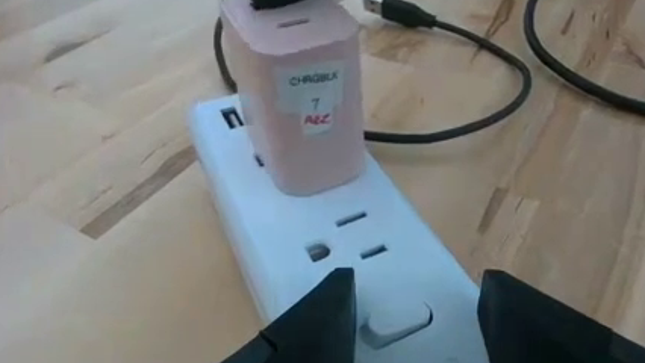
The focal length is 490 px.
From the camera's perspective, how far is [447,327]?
0.342 feet

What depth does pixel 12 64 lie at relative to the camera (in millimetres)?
291

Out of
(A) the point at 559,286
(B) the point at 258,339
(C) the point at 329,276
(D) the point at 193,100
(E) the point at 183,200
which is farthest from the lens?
(D) the point at 193,100

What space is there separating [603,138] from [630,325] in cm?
9.8

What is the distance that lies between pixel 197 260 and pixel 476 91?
0.15 m

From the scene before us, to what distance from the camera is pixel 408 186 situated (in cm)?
19.4

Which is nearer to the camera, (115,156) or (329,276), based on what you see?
(329,276)

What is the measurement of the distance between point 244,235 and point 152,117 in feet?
0.44

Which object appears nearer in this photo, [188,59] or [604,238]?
[604,238]

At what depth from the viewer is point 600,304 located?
0.479 ft

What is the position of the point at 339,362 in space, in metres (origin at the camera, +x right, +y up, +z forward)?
(0.003, -0.031, 0.084)

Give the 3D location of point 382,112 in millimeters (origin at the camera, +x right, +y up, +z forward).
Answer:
(29, 32, 232)

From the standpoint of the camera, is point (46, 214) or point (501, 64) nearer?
point (46, 214)

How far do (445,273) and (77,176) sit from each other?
0.17 m

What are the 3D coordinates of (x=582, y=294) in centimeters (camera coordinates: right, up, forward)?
(8.5, -3.7, 15.0)

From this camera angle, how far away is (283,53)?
11.3 centimetres

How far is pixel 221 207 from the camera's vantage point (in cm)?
14.5

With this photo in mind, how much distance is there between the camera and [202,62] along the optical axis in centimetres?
27.8

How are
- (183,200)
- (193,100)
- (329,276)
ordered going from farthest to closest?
(193,100) → (183,200) → (329,276)

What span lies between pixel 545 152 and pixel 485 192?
4.0cm

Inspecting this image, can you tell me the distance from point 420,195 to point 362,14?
16.4 centimetres

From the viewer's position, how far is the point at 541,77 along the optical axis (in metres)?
0.25

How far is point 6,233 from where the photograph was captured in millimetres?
192
